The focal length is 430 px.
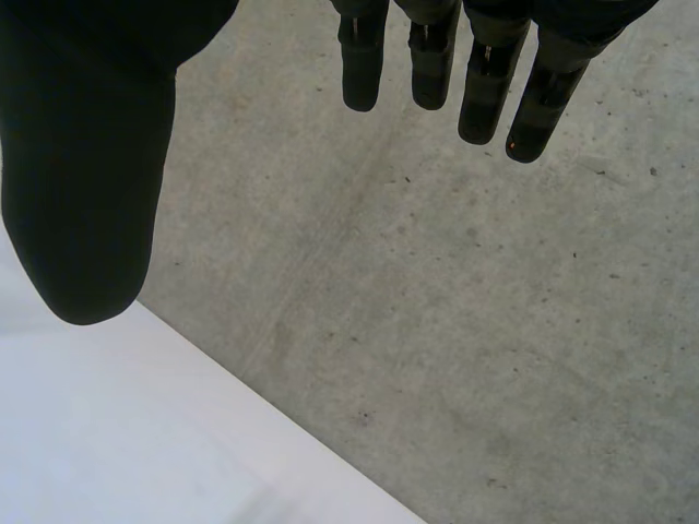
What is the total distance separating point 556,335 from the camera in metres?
0.602

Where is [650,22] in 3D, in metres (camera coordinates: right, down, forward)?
(0.421, -0.326, 0.589)

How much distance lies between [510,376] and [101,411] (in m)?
0.530

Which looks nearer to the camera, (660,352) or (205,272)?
(660,352)

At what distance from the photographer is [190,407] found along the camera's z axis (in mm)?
579

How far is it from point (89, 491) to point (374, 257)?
1.493ft

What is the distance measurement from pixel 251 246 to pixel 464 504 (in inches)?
20.36

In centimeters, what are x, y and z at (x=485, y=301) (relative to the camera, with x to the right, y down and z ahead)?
(20.4, 6.4, 62.9)

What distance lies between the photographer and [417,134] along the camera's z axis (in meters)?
0.670

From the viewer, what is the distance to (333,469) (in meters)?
0.627

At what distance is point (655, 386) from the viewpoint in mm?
567

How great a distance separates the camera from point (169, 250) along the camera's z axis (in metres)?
0.777

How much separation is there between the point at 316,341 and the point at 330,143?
0.323m

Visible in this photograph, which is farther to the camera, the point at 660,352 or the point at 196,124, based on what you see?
the point at 196,124

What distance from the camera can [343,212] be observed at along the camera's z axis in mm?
694

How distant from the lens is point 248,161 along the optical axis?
74.5 cm

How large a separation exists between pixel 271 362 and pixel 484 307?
351mm

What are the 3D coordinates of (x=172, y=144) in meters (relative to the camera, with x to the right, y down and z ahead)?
(-0.319, -0.210, 0.788)

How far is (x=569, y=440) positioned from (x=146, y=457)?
0.540 meters

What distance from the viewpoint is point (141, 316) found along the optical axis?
2.437ft
